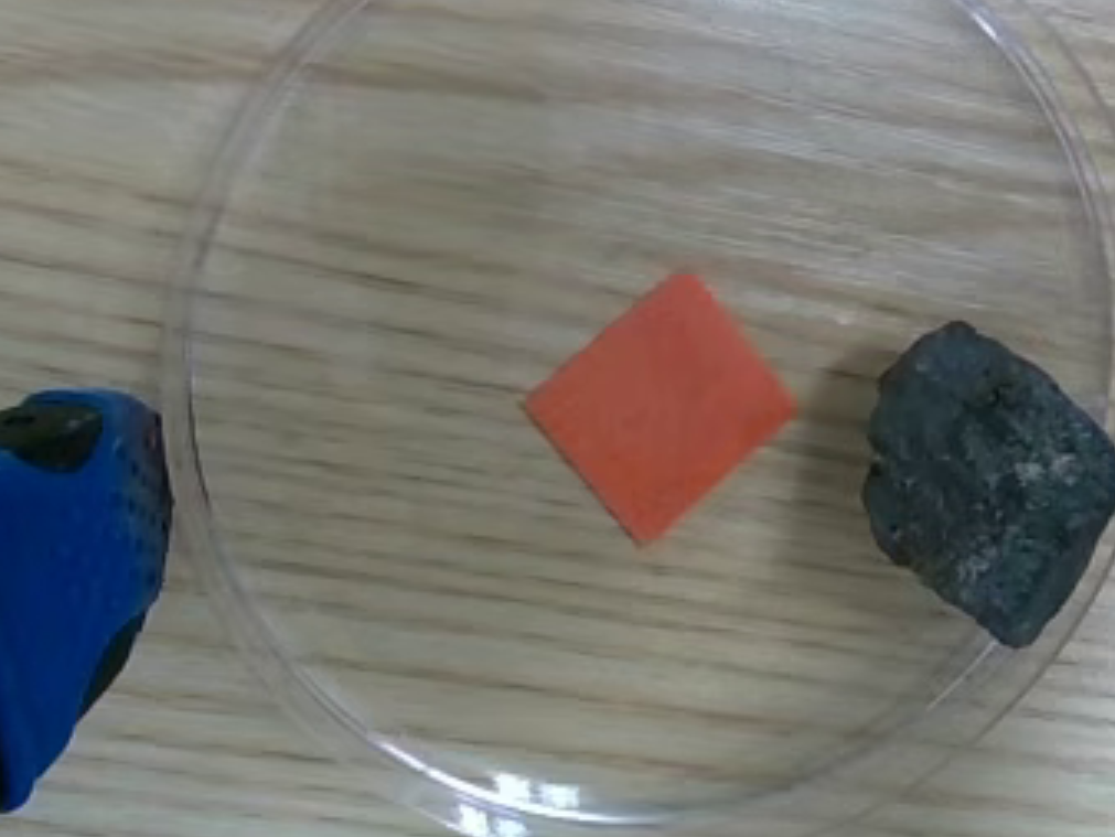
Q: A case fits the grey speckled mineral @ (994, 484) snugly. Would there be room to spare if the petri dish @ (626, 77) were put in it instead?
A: No
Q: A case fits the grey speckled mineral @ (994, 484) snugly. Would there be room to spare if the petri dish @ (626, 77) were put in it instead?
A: No
